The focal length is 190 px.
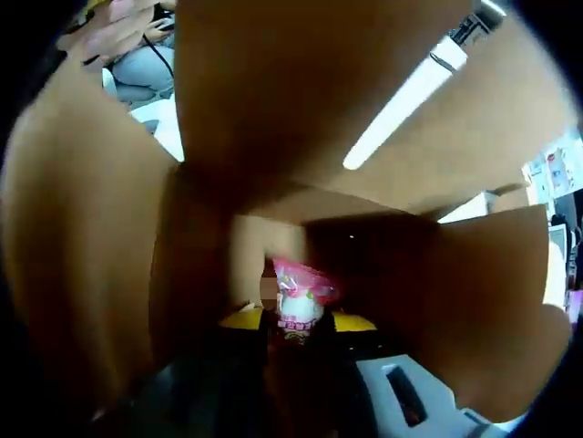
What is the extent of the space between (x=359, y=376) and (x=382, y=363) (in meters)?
0.012

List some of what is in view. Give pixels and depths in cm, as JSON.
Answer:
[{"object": "small pink-and-white packet", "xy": [298, 294], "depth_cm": 10.6}]

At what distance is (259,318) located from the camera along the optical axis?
94 millimetres

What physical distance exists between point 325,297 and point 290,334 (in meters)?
0.030

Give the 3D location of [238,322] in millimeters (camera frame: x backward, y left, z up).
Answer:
(-88, 31, -54)

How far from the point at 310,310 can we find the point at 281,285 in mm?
23

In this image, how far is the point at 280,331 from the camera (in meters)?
0.095

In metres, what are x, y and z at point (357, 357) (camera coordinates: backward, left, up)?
(-0.061, -0.025, -0.056)

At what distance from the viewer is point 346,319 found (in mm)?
93

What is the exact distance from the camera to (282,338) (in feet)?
0.310

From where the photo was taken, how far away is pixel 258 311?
0.332 ft

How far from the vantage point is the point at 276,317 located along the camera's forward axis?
10.0 cm

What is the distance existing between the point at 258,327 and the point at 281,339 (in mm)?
20

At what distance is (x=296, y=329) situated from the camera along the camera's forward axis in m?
0.095

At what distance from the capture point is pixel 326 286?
108 millimetres
